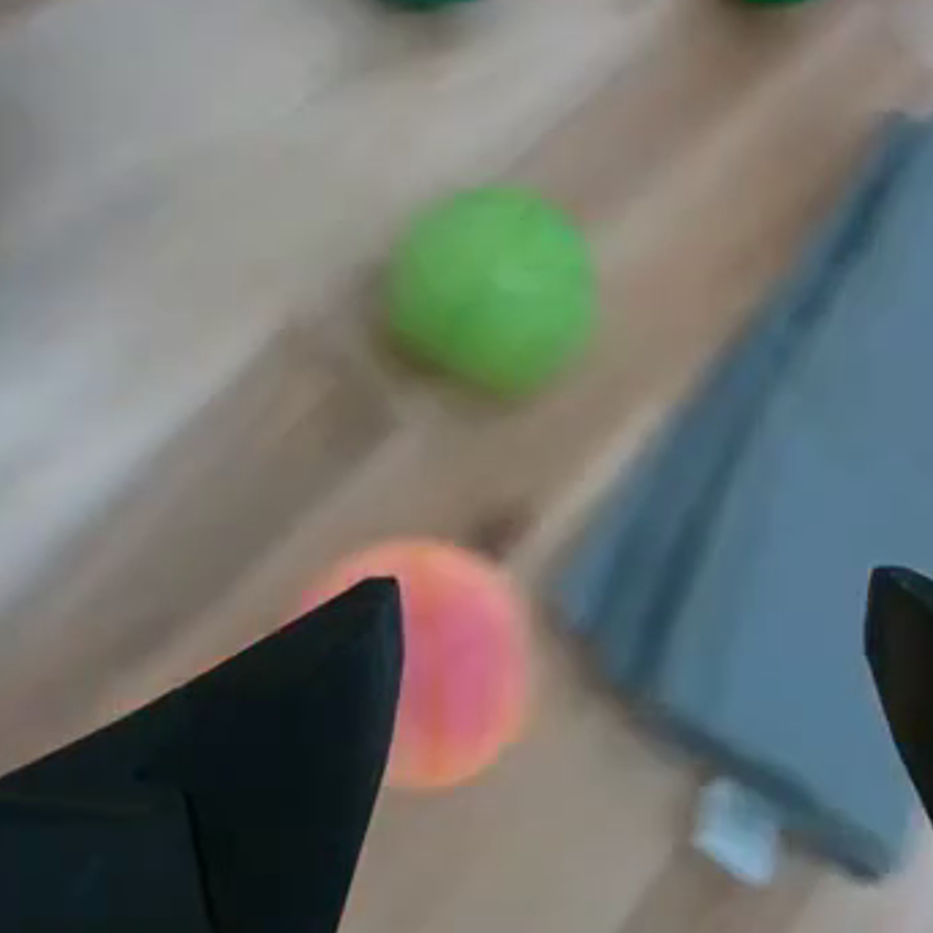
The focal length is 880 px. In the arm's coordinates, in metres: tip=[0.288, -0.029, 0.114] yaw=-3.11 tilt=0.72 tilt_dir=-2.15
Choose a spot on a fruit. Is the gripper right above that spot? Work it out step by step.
Fruit: at (433, 651)
Going straight down, the gripper lands at: (432, 629)
Error right in the image ~ 0.000 m
Error up in the image ~ -0.004 m
Image right, in the arm's axes = (cos(yaw), sin(yaw)) = (cos(-3.11), sin(-3.11)) = (-1.000, -0.032)
Image up, in the arm's axes = (-sin(yaw), cos(yaw)) = (0.032, -1.000)
Move = error right * image right + error up * image up = 0.000 * (-1.000, -0.032) + (-0.004) * (0.032, -1.000) = (0.000, 0.004) m
Target = tip + move = (0.288, -0.029) + (0.000, 0.004) = (0.288, -0.025) m
Distance to move = sqrt(0.000**2 + 0.004**2) = 0.004 m
Lined up (within 0.02 m)? 0.004 < 0.02, so yes
